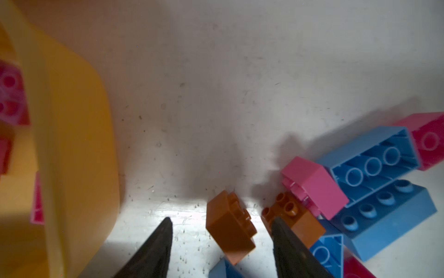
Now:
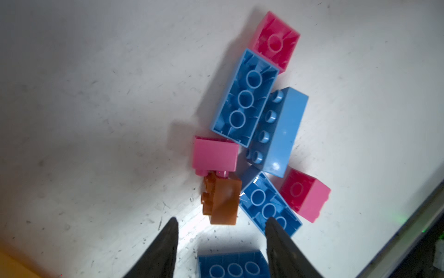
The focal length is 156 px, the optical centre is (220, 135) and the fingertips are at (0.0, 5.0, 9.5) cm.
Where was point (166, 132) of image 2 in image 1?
[279, 135]
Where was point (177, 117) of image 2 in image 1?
[296, 132]
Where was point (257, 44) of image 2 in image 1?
[416, 131]
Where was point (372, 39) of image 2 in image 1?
out of view
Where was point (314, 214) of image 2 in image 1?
out of view
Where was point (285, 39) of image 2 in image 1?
[441, 144]
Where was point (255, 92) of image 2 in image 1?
[384, 167]
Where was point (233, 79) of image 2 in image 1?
[376, 143]
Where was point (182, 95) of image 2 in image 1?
[312, 118]
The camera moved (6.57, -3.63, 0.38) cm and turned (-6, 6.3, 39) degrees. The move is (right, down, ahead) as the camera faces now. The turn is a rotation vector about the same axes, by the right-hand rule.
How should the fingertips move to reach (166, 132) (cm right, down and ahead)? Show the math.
Same point in image 1: (279, 135)
Lens distortion: small
Without the rotation = (279, 135) rotated by (6, -6.3, -39) degrees = (244, 89)
Parallax in x = 244 - 166 = 78 px
Pixels from centre = 244 - 220 = 24 px
Depth = (focal length * move right - pixels from centre * move ahead) / parallax = (156 * 6.57 - 24 * 0.38) / 78 = (1024.92 - 9.12) / 78 = 1015.8 / 78 = 13.0 cm
Right of the camera = (x - centre x) * depth / focal length = (166 - 220) * 13.0 / 156 = -4.5 cm
Down from the camera = (y - centre y) * depth / focal length = (132 - 135) * 13.0 / 156 = -0.2 cm
From the fingertips = (right, down, depth) - fingertips = (-4.5, -0.2, 13.0) - (0.0, 5.0, 9.5) = (-4.5, -5.2, 3.5) cm
Between the fingers? no
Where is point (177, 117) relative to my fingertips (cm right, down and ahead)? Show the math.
Same point in image 1: (296, 132)
Lens distortion: small
Without the rotation = (296, 132) rotated by (6, -6.3, -39) degrees = (255, 76)
Parallax in x = 255 - 177 = 78 px
Pixels from centre = 255 - 220 = 35 px
Depth = (focal length * move right - pixels from centre * move ahead) / parallax = (156 * 6.57 - 35 * 0.38) / 78 = (1024.92 - 13.3) / 78 = 1011.62 / 78 = 13.0 cm
Right of the camera = (x - centre x) * depth / focal length = (177 - 220) * 13.0 / 156 = -3.6 cm
Down from the camera = (y - centre y) * depth / focal length = (117 - 135) * 13.0 / 156 = -1.5 cm
From the fingertips = (right, down, depth) - fingertips = (-3.6, -1.5, 13.0) - (0.0, 5.0, 9.5) = (-3.6, -6.5, 3.5) cm
Between the fingers? no
